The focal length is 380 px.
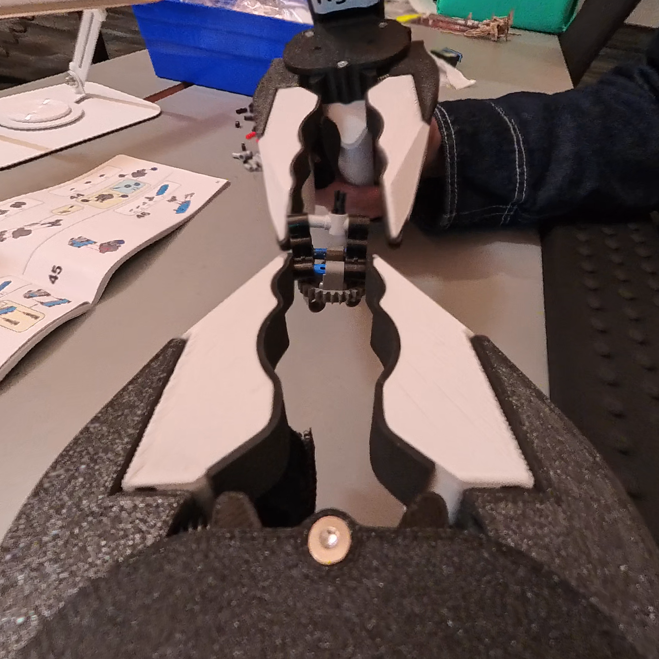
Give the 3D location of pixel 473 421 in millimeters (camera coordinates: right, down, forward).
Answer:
(28, 17, 74)

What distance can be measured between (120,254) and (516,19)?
1.40 meters

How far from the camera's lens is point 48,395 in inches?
8.30

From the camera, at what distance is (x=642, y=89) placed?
0.927 feet

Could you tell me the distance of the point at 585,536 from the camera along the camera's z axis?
2.30 inches

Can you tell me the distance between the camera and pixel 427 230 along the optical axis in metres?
0.34

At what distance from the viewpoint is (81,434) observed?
0.07 metres

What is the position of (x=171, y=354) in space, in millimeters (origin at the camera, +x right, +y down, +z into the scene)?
(-37, 5, 90)

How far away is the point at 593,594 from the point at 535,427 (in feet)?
0.09

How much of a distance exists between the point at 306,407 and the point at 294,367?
2.7 cm

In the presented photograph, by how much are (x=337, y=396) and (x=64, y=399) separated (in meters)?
0.15

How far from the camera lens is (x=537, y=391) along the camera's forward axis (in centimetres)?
8.0

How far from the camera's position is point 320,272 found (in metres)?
0.15

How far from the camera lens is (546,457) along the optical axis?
68mm

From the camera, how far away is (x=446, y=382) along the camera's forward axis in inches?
3.24

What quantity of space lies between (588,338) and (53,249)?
365mm

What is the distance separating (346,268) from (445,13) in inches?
56.64

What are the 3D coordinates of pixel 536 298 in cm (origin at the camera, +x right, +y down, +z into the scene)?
(16.0, -2.5, 28.9)
